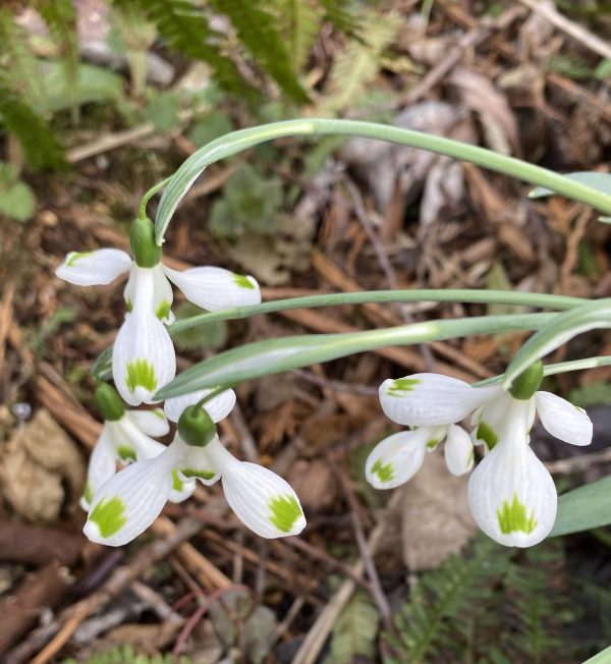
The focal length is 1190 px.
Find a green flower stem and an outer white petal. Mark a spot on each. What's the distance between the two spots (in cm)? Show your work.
Green flower stem: pixel (382, 298), depth ~ 24.5 cm
Outer white petal: pixel (513, 491), depth ~ 22.8 cm
Difference across the image ~ 4.5 cm
Depth difference = 24.5 - 22.8 = 1.7 cm
Distance = sqrt(difference across the image**2 + depth difference**2) = sqrt(4.5**2 + 1.7**2) = 4.8 cm
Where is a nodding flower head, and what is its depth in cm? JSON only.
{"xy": [152, 307], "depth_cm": 24.8}
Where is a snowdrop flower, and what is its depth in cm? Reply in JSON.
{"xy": [200, 463], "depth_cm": 24.1}
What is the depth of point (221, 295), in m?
0.255
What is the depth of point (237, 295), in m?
0.255
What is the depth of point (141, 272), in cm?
25.0
